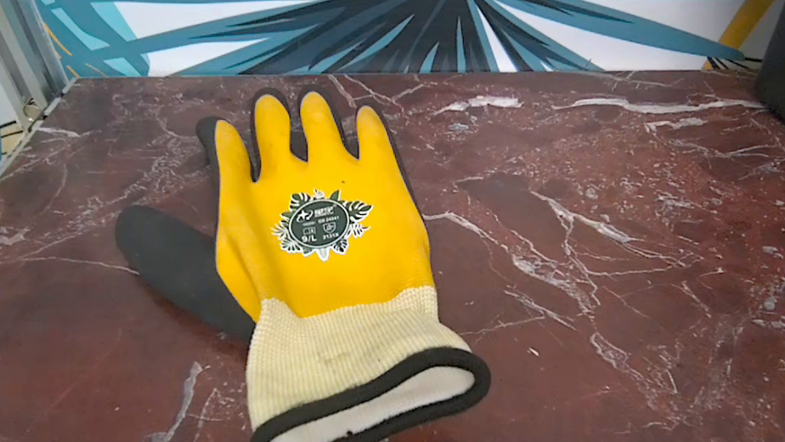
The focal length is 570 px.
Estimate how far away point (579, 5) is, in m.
0.398
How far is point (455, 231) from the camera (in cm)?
28.7
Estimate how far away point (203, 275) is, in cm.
25.1
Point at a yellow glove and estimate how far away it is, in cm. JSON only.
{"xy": [357, 366], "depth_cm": 19.6}
